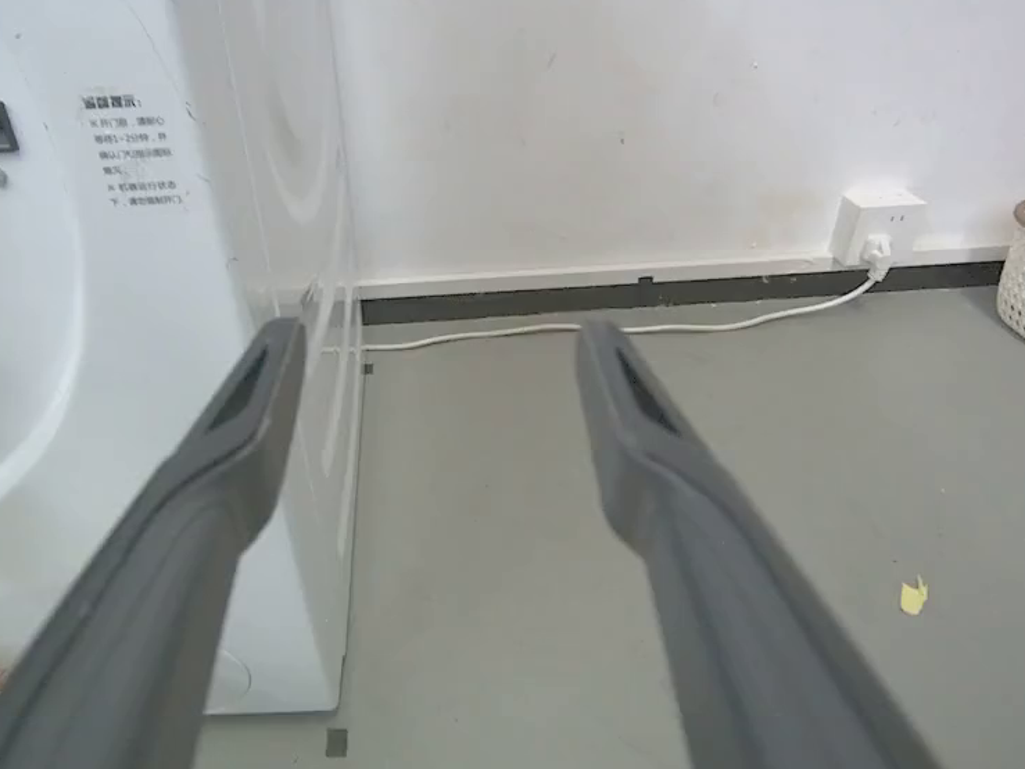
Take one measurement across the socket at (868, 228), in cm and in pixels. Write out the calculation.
Real size ≈ 10.7 cm
Edge pixels: (835, 228), (923, 228)
Size in pixels = 923 − 835 = 88 px
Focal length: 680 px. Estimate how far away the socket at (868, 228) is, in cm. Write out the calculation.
Distance = focal length × real size / size in pixels = 680 × 10.7 / 88 = 82.7 cm
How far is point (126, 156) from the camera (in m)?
0.27
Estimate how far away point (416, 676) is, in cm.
55.5
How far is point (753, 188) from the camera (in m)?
0.86
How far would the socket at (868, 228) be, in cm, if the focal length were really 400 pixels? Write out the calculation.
Distance = focal length × real size / size in pixels = 400 × 10.7 / 88 = 48.6 cm
